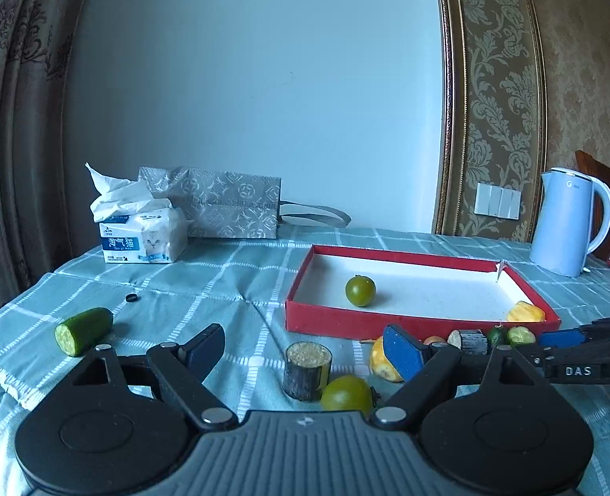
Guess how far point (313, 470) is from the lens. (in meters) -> Somewhere near 0.043 m.
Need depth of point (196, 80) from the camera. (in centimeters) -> Close to 73.2 cm.
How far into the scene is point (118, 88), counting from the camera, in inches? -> Depth: 28.5 in.
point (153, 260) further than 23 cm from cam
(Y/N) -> Y
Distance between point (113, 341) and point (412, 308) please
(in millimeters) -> approx 329 mm
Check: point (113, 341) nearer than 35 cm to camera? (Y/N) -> Y
